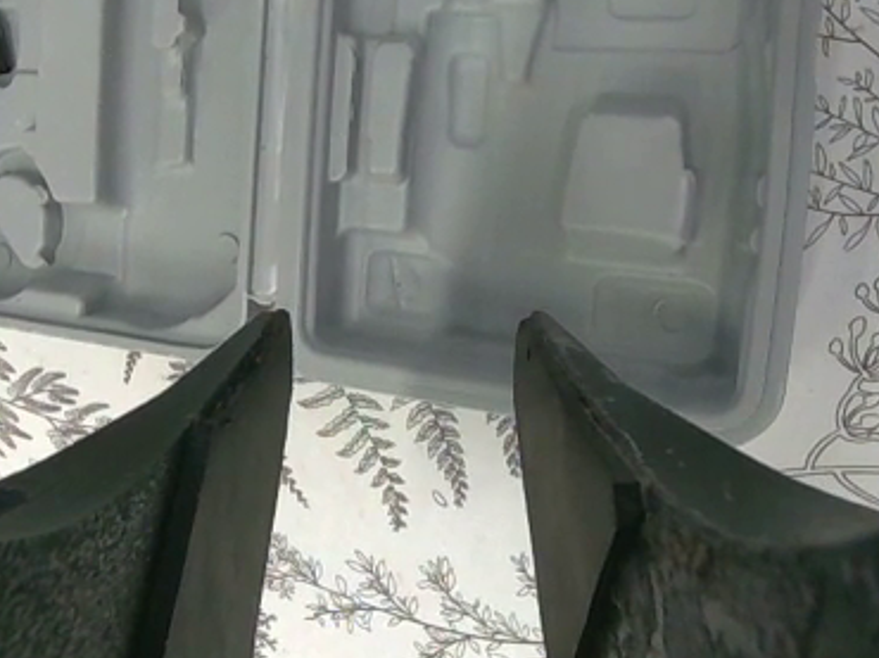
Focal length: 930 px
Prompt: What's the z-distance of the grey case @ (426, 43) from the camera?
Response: It's about 229 millimetres away.

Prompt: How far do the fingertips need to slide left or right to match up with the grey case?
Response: That's 6 millimetres to the right.

